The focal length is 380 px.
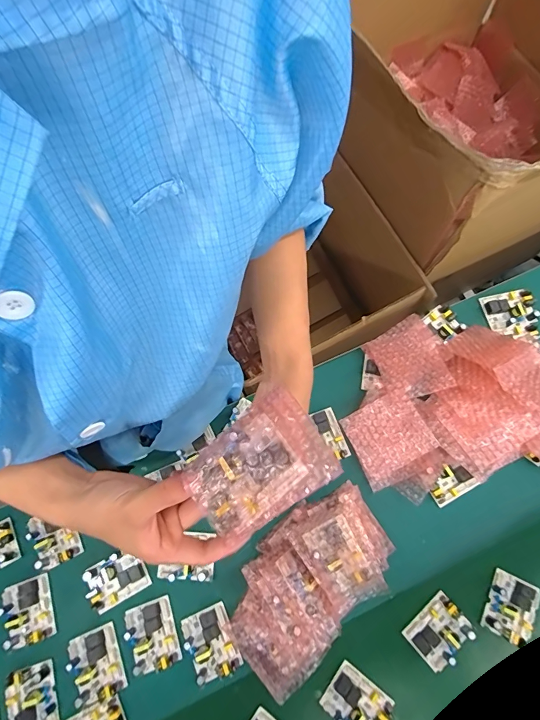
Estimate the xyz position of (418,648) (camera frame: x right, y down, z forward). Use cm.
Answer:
(20.6, 40.0, 53.0)

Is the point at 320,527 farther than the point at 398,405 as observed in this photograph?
No

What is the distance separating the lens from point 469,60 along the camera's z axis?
935 millimetres

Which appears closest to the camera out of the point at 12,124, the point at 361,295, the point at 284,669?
the point at 12,124

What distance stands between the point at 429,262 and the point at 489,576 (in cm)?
50.3

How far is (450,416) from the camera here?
0.568 meters

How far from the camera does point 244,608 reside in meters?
0.510

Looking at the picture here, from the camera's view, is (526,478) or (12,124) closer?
(12,124)

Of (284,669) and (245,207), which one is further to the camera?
(284,669)

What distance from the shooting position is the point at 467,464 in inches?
21.98

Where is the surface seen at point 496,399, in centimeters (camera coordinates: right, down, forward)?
(33.7, 5.9, 56.8)

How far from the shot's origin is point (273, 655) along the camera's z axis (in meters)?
0.503

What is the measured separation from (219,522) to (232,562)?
0.300 m

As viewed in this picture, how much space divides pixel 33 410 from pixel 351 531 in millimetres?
408

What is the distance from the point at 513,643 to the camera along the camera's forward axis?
20.72 inches

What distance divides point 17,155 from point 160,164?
81 millimetres

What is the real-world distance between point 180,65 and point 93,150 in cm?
5.9

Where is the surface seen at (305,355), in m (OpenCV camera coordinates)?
(0.035, -0.005, 0.371)

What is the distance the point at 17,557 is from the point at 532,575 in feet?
2.506

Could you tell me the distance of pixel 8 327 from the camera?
22.0 centimetres

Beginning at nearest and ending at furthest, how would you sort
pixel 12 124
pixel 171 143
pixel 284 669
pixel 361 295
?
pixel 12 124 < pixel 171 143 < pixel 284 669 < pixel 361 295

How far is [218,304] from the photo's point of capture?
28.0cm

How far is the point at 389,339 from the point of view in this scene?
2.108ft
